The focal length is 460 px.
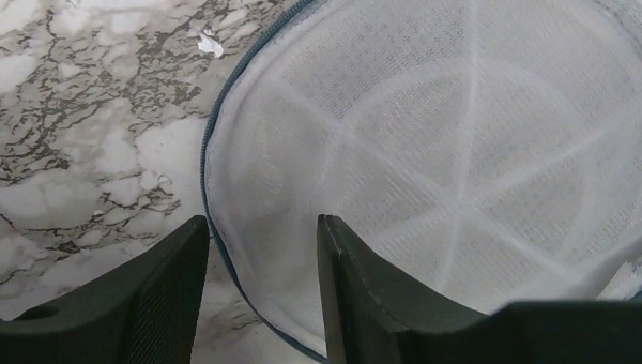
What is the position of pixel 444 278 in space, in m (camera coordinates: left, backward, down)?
(-0.046, -0.177, 0.036)

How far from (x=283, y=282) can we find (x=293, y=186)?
0.04 meters

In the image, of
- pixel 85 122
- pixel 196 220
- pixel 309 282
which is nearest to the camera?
pixel 196 220

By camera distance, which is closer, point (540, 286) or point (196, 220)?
point (196, 220)

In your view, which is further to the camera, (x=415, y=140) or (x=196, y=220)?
(x=415, y=140)

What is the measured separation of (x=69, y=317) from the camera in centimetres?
6.7

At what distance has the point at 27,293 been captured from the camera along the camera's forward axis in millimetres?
174

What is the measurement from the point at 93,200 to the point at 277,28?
3.57 inches

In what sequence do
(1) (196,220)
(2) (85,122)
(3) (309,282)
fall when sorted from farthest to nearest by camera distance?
(3) (309,282) → (2) (85,122) → (1) (196,220)

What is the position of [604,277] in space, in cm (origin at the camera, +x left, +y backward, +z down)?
(-10.3, -17.9, 3.5)

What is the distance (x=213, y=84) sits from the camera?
0.502 feet

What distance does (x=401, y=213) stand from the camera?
168 millimetres

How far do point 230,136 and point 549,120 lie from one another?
10.7 centimetres

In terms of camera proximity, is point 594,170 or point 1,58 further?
point 594,170

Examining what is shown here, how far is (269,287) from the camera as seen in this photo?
17.6cm

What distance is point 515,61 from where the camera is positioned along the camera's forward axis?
0.504ft

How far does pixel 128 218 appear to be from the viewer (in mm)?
167

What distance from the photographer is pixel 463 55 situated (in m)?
0.15

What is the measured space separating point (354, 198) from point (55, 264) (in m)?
0.12

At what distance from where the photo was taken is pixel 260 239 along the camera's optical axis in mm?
169

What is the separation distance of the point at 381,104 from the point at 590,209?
3.31 inches

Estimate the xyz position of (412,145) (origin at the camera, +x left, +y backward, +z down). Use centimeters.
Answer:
(-3.1, -16.1, -1.3)

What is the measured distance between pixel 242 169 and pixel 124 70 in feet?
0.17
